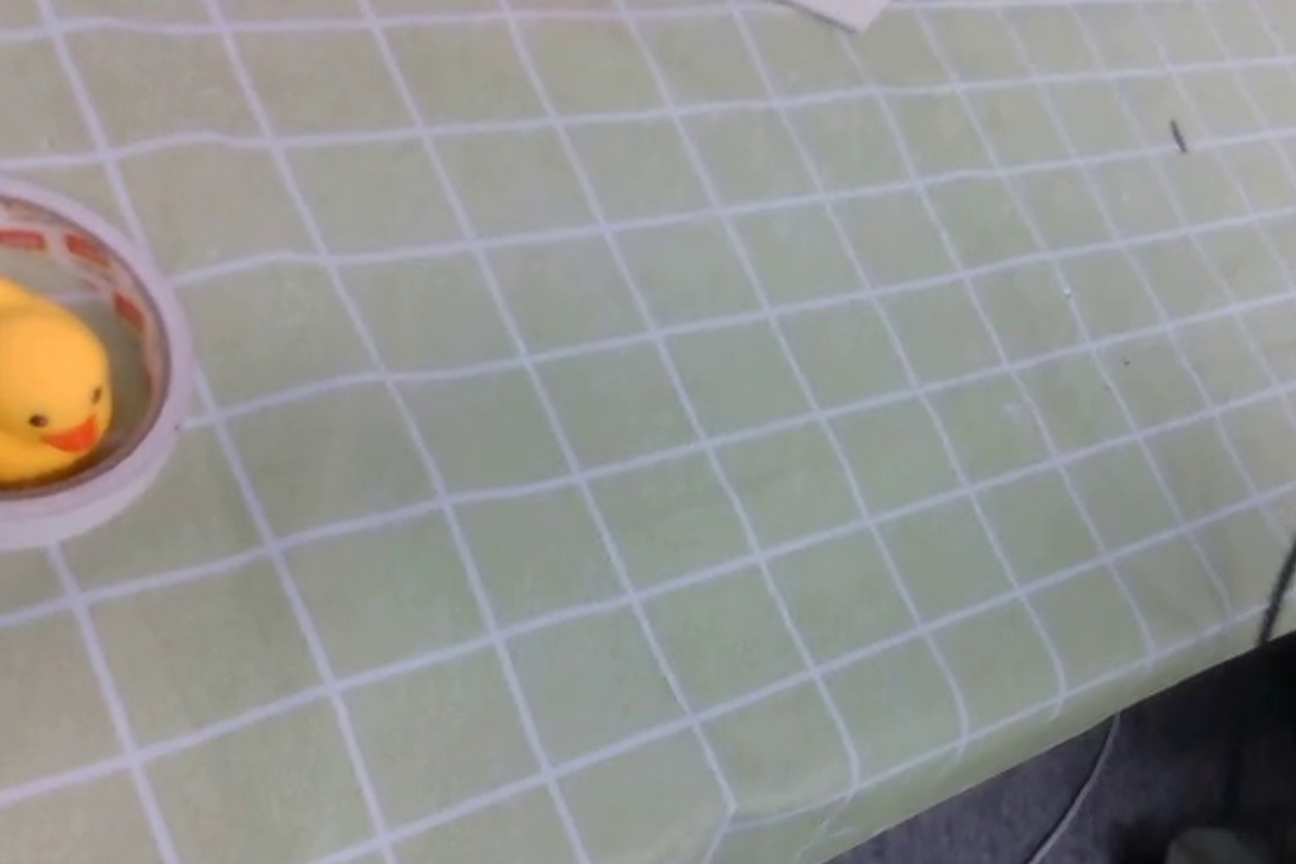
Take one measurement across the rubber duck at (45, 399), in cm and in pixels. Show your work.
Physical size ≈ 4.1 cm
Edges: (45, 301), (45, 477)
Size in the image = 477 - 301 = 176 px
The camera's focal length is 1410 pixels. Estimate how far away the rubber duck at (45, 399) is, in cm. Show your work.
Distance from the camera = focal length × physical size / size in the image = 1410 × 4.1 / 176 = 32.8 cm
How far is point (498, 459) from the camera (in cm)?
40.7
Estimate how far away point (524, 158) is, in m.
0.454
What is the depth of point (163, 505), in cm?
35.6
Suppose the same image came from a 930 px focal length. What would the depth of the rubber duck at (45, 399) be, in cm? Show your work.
Distance from the camera = focal length × physical size / size in the image = 930 × 4.1 / 176 = 21.7 cm
